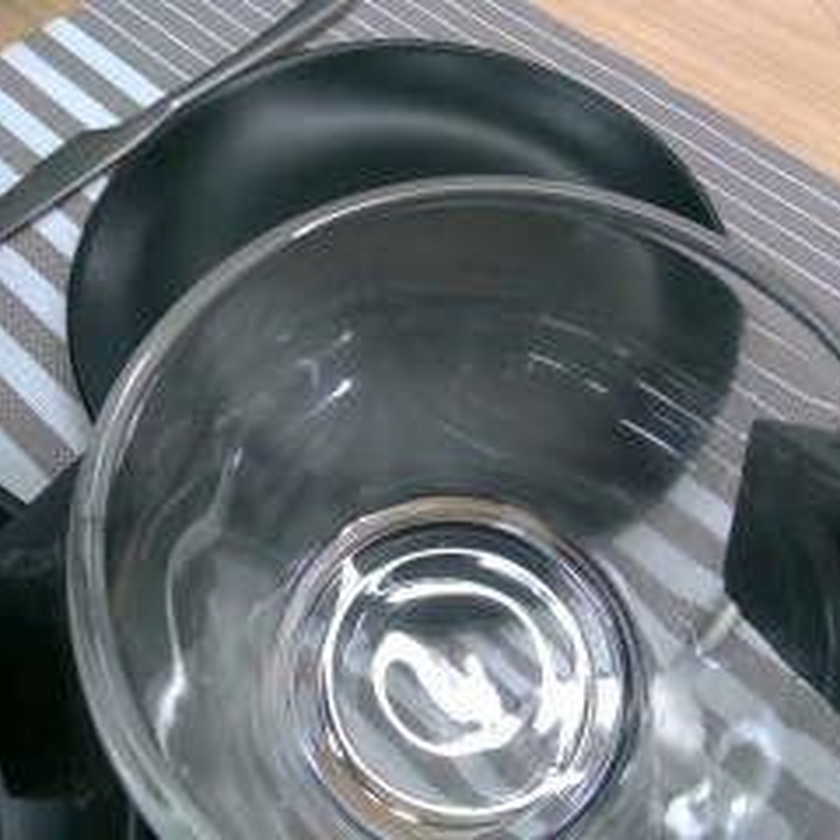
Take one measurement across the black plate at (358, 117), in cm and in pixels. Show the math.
Actual size ~ 19.7 cm
Edge pixels: (74, 268), (622, 108)
Size in the image = sqrt((622 - 74)**2 + (268 - 108)**2) = 571 px
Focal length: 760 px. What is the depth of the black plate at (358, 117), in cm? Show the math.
Depth = focal length * actual size / size in the image = 760 * 19.7 / 571 = 26.2 cm
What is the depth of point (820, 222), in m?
0.289
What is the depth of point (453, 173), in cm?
28.2
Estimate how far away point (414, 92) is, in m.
0.291
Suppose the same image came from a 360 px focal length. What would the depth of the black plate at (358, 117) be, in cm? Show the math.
Depth = focal length * actual size / size in the image = 360 * 19.7 / 571 = 12.4 cm
